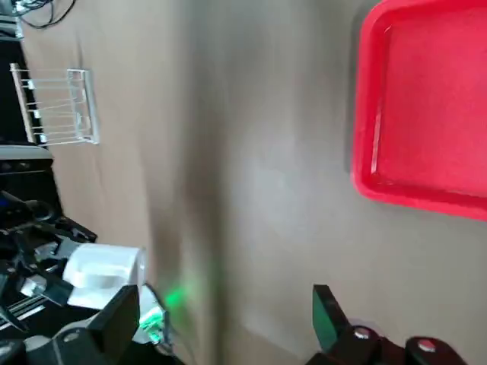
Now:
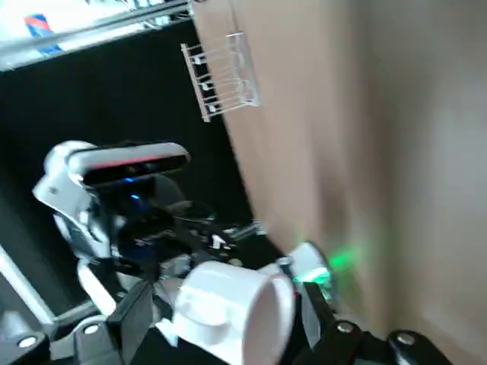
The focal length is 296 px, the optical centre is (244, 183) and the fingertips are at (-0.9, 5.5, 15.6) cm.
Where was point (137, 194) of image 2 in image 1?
[6, 189]
